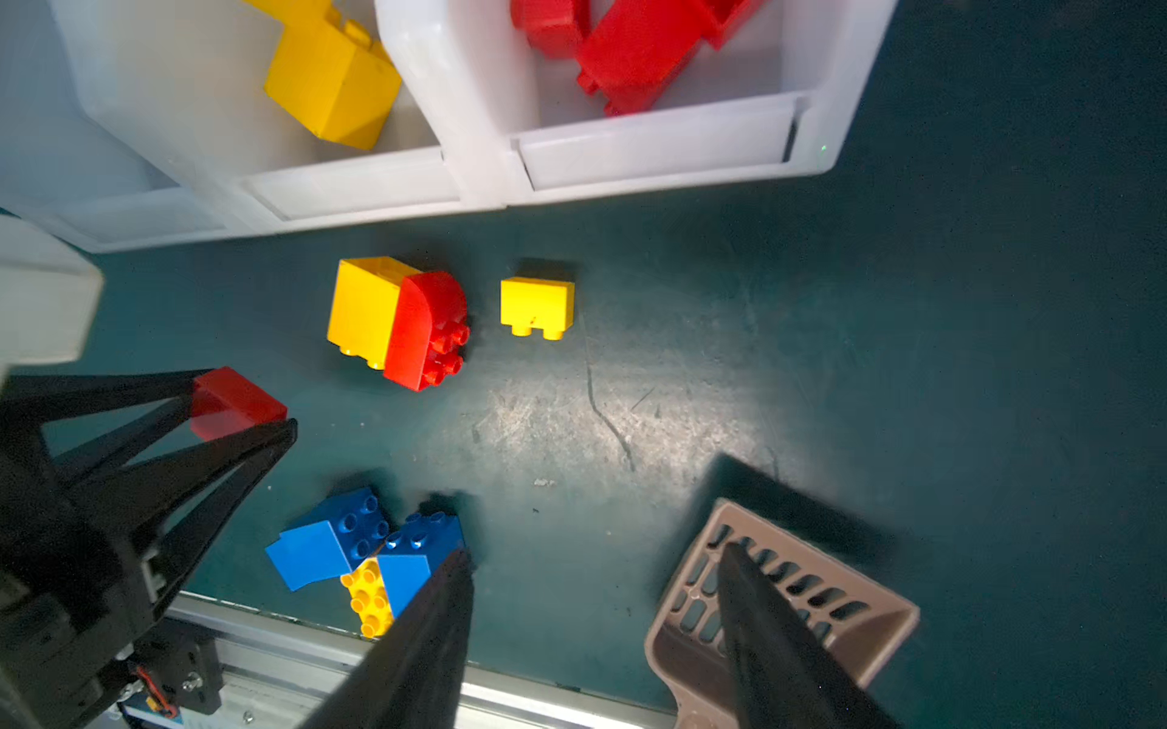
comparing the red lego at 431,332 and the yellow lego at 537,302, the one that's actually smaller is the yellow lego.
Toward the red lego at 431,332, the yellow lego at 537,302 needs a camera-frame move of 4.7 centimeters to the left, 1.3 centimeters down and 0.2 centimeters back.
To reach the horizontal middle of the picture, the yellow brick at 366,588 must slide right.
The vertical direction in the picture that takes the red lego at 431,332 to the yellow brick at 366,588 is down.
